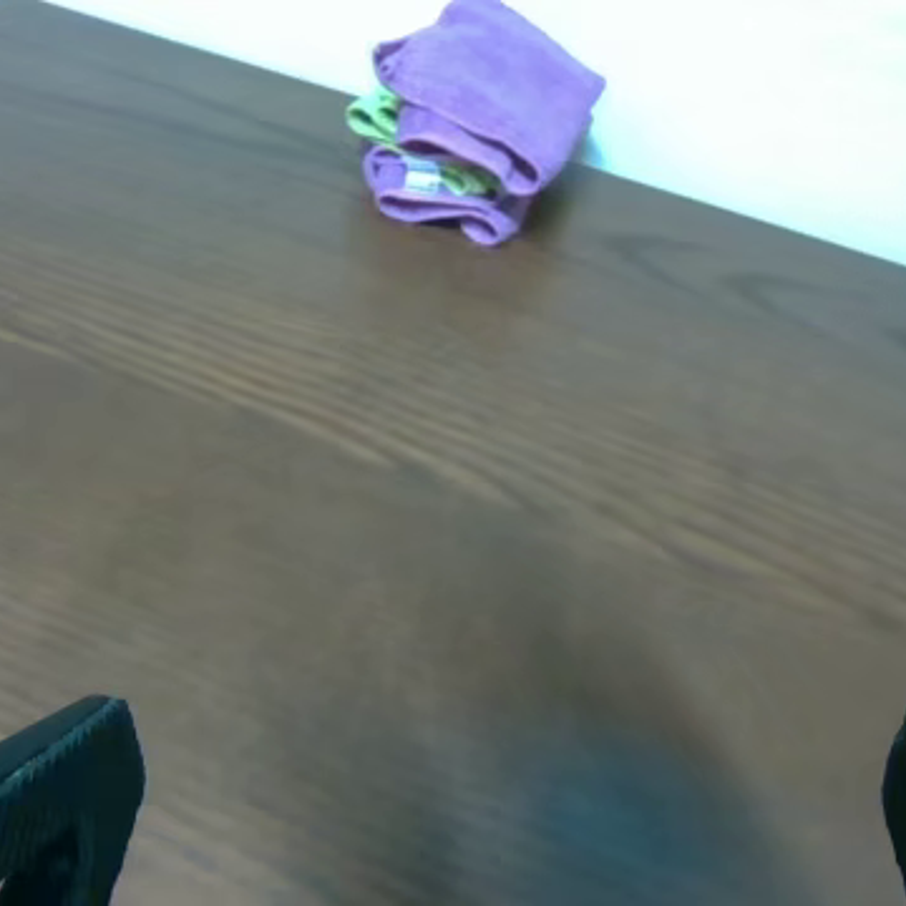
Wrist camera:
> Where is the small white tag at [426, 179] relative to my fingertips, in my own frame in mm?
Left by 50 millimetres / up by 4 millimetres / forward by 444 millimetres.
> For alignment with the mauve cloth at [486, 217], would you move the gripper left or right?
Left.
